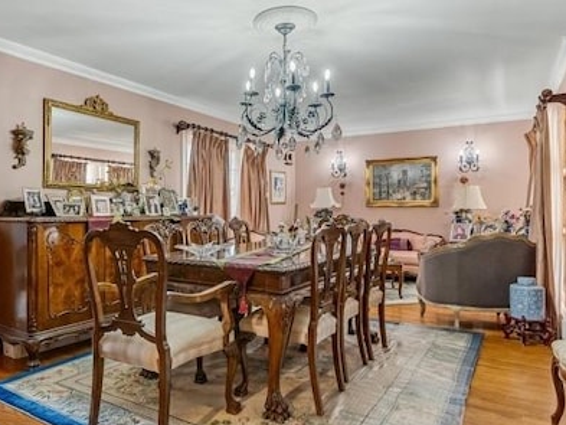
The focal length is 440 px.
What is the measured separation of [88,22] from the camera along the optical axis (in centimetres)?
292

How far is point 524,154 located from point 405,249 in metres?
2.07

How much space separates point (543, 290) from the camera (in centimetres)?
420

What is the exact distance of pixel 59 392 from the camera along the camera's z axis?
2.55 m

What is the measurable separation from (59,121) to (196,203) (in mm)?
2078

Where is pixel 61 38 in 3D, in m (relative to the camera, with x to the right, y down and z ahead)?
(-1.75, -1.38, 3.18)

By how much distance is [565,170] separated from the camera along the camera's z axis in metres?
4.46

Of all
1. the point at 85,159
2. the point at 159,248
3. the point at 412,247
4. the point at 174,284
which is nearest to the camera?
the point at 159,248

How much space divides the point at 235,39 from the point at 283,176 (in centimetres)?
459

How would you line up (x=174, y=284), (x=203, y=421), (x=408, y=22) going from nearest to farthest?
(x=203, y=421) < (x=174, y=284) < (x=408, y=22)

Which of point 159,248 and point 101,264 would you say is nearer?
point 159,248

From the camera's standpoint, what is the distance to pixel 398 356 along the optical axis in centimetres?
358

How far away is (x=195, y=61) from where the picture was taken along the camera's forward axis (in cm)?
387

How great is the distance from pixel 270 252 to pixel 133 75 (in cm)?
244

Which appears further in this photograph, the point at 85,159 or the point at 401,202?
the point at 401,202

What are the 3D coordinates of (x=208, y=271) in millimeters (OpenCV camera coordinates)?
(-469, 362, 2646)

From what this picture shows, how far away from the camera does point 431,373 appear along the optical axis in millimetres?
3253

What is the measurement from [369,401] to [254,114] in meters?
4.05

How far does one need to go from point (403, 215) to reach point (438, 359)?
4069 millimetres

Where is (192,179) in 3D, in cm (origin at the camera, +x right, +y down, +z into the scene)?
(-116, -42, 538)

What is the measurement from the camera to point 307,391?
283 centimetres

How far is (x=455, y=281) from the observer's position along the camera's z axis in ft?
15.0

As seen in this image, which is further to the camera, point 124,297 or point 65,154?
point 65,154
